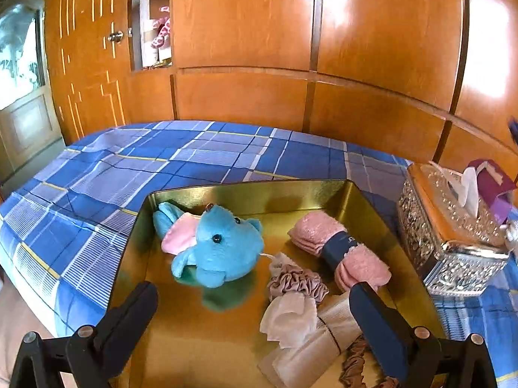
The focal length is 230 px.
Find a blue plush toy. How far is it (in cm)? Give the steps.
Location: (224, 246)
Edge pixels: (204, 286), (209, 205)
Size in the image = sqrt((209 - 204)**2 + (286 - 205)**2) = 81 px
True size ~ 7.5 cm
Distance = focal length * true size / size in the image = 230 * 7.5 / 81 = 21.3 cm
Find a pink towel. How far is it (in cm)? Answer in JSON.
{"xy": [310, 234], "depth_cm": 24.8}
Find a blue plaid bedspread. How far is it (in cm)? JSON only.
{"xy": [60, 233], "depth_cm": 27.6}
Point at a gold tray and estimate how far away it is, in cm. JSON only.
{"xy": [191, 379], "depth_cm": 15.8}
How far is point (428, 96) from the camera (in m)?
0.38
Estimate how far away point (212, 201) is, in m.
0.29
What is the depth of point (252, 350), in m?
0.18
